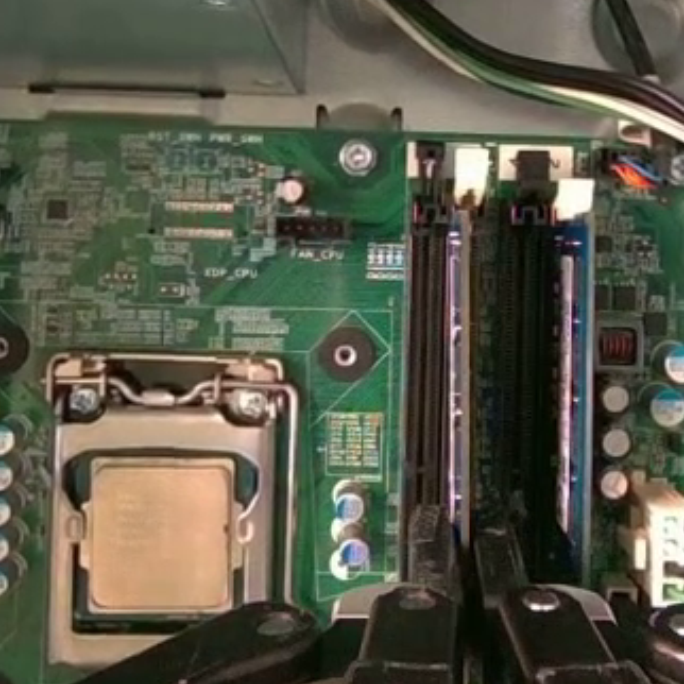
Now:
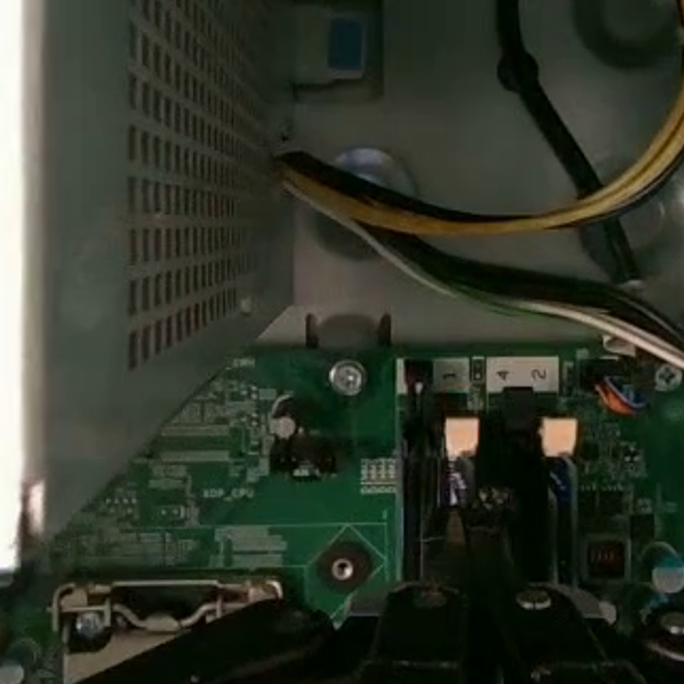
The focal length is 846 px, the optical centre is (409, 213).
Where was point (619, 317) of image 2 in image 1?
[635, 101]
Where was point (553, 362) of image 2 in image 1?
[567, 151]
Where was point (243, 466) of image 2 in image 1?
[246, 245]
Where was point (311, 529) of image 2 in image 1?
[314, 314]
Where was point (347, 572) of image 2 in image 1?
[350, 359]
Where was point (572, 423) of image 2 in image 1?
[589, 186]
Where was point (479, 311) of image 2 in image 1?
[491, 105]
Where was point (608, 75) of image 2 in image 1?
out of view
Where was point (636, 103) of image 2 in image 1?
out of view
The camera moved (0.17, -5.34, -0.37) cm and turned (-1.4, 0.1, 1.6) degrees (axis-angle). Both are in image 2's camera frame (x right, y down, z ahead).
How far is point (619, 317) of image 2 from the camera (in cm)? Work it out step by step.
In image 1: (635, 101)
Lens distortion: small
With the camera's turn undone = (635, 101) rotated by (1.4, -0.1, -1.6) degrees = (631, 74)
Parallax in y = 74 - 317 = -243 px
Pixels from centre = 74 - 213 = -139 px
Depth = (focal length × move down - pixels from centre × move ahead) / parallax = (846 × (-5.34) - (-139) × (-0.37)) / (-243) = (-4517.64 - 51.43) / (-243) = -4569.07 / (-243) = 18.8 cm
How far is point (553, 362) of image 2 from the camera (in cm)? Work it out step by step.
In image 1: (567, 151)
Lens distortion: small
With the camera's turn undone = (567, 151) rotated by (1.4, -0.1, -1.6) degrees = (564, 126)
Parallax in y = 126 - 362 = -236 px
Pixels from centre = 126 - 213 = -87 px
Depth = (focal length × move down - pixels from centre × move ahead) / parallax = (846 × (-5.34) - (-87) × (-0.37)) / (-236) = (-4517.64 - 32.19) / (-236) = -4549.83 / (-236) = 19.3 cm
